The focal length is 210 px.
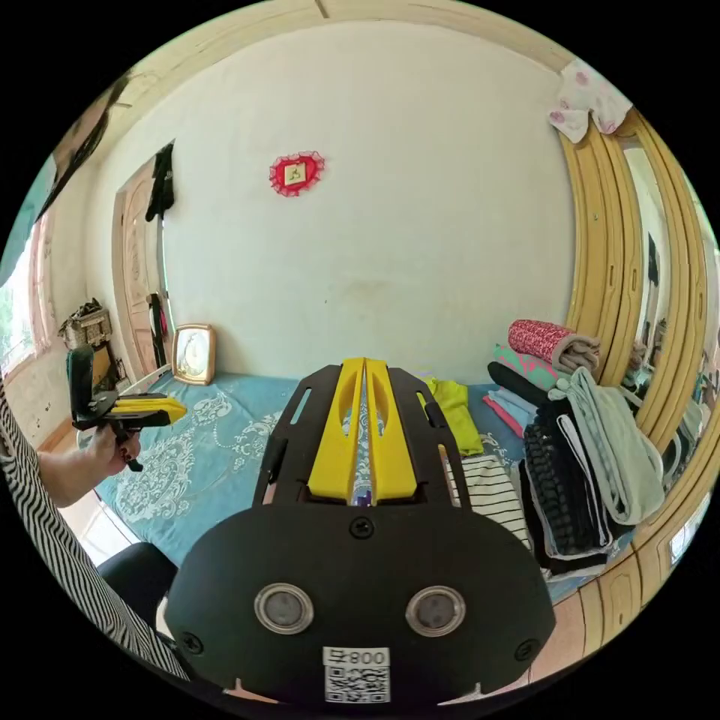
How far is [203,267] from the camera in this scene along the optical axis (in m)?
1.159

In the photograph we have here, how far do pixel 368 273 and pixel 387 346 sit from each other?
44.1 centimetres

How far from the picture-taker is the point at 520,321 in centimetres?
95.4

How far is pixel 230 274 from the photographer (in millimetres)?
1170

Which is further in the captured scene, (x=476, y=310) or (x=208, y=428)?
(x=476, y=310)

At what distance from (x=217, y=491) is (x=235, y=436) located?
31.2 cm

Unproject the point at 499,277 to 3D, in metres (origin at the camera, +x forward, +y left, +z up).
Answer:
(1.054, -0.824, 0.534)

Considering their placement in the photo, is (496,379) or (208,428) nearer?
(208,428)

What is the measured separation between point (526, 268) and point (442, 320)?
0.686 metres

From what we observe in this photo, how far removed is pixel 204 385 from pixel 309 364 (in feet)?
2.669

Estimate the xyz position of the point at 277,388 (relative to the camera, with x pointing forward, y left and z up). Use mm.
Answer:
(1272, 547, -142)

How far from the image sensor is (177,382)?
1.272m

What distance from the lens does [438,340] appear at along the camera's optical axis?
1.230 metres

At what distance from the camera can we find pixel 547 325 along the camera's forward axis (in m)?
0.742

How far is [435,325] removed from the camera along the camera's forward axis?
1199 mm

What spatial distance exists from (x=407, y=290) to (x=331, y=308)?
0.453 meters

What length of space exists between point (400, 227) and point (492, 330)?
82.9 centimetres

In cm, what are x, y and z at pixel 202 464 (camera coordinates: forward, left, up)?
(69.6, 69.8, -42.5)

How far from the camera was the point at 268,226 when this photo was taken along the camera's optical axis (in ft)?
3.438

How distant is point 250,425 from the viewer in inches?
37.74

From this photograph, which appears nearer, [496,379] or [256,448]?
[256,448]
